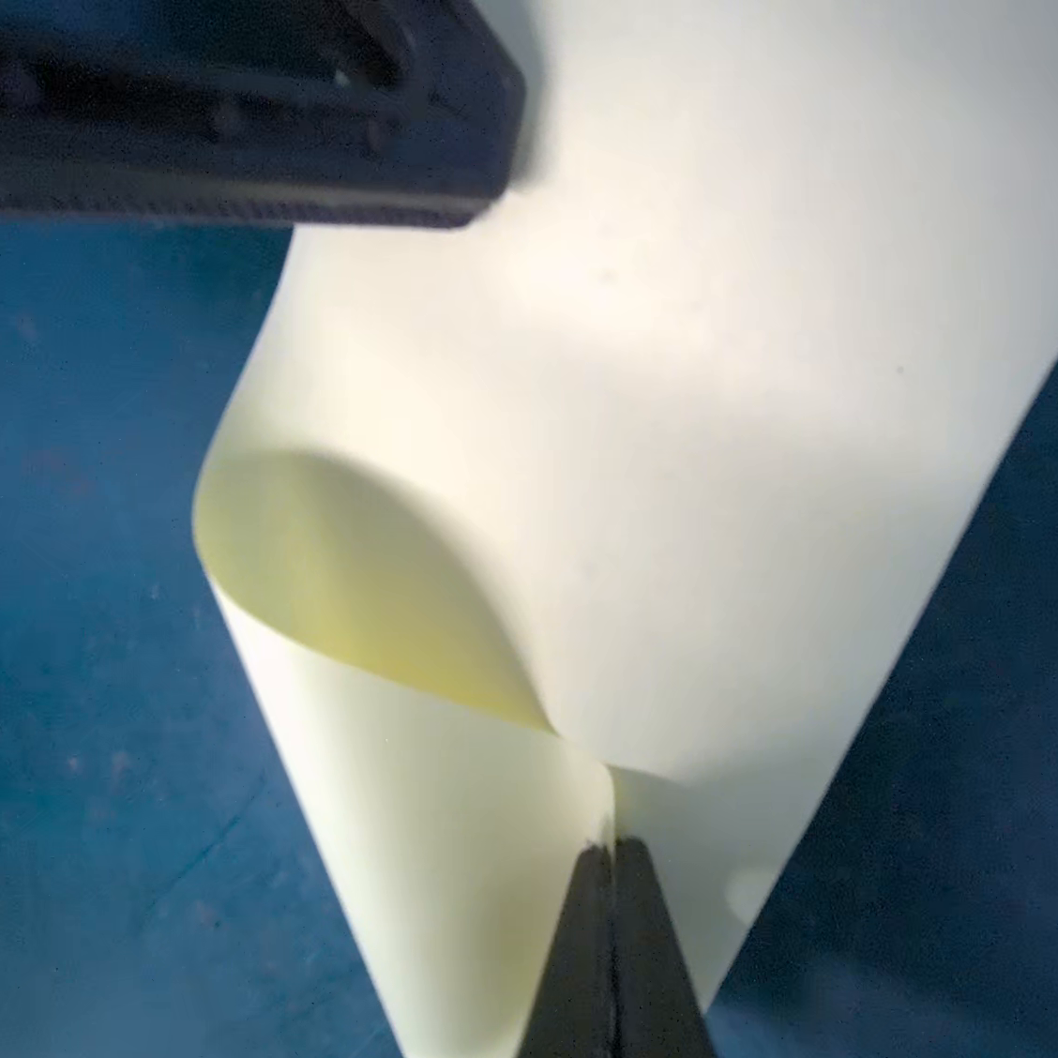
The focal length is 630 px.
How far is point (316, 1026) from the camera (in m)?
0.119
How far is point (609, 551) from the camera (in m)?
0.086
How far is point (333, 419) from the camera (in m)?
0.093
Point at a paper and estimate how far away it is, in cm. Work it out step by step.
Position in the image: (612, 439)
Edges: (287, 265), (922, 607)
Apparent size = √((922 - 287)² + (607 - 265)²) = 721 px
True size ≈ 9.8 cm
Distance = focal length · true size / apparent size = 630 · 9.8 / 721 = 8.6 cm
